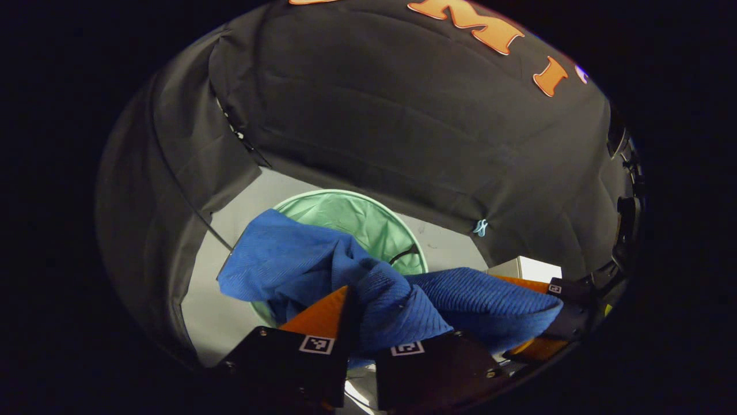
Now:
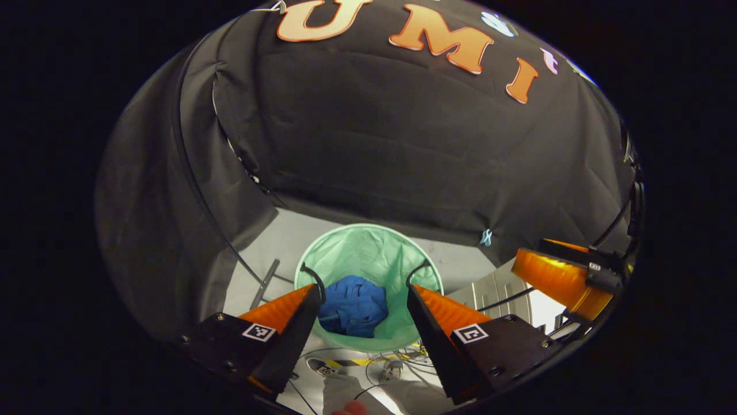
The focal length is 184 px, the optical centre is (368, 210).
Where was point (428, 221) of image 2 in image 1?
[421, 200]
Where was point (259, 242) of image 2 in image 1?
[236, 203]
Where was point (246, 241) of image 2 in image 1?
[223, 202]
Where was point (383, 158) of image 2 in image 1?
[383, 122]
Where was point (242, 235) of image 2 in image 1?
[219, 194]
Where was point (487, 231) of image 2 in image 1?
[483, 221]
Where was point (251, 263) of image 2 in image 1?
[222, 226]
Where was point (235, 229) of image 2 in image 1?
[213, 187]
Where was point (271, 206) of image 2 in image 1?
[254, 165]
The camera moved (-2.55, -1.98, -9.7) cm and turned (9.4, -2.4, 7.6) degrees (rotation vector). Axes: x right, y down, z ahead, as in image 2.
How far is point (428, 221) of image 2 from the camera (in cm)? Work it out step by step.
In image 1: (421, 200)
Lens distortion: small
Without the rotation = (421, 200) rotated by (-9.4, 2.4, -7.6) degrees = (430, 223)
Disparity in x = 430 - 428 = 2 px, too small to triangulate
Estimated depth ≈ 106.0 cm
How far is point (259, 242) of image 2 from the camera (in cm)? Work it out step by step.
In image 1: (236, 203)
Lens distortion: too large to triangulate
Estimated depth ≈ 87.4 cm
